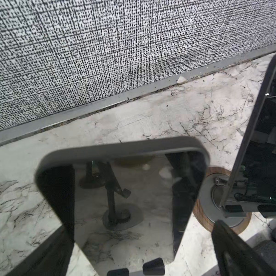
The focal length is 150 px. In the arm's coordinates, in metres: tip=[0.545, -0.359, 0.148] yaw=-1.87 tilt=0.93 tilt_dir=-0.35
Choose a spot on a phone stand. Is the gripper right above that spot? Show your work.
Phone stand: pixel (153, 264)
Going straight down, the gripper lands at: (141, 230)
Error right in the image ≈ 0.016 m
Error up in the image ≈ -0.029 m
Image right, in the arm's axes = (cos(yaw), sin(yaw)) = (cos(-1.87), sin(-1.87)) = (-0.295, -0.956)
Image up, in the arm's axes = (-sin(yaw), cos(yaw)) = (0.956, -0.295)
Move = error right * image right + error up * image up = 0.016 * (-0.295, -0.956) + (-0.029) * (0.956, -0.295) = (-0.032, -0.007) m
Target = tip + move = (0.545, -0.359) + (-0.032, -0.007) = (0.513, -0.366) m
Length of the move = sqrt((-0.032)^2 + (-0.007)^2) = 0.033 m
Lined up (within 0.02 m)? 0.033 >= 0.02, so no
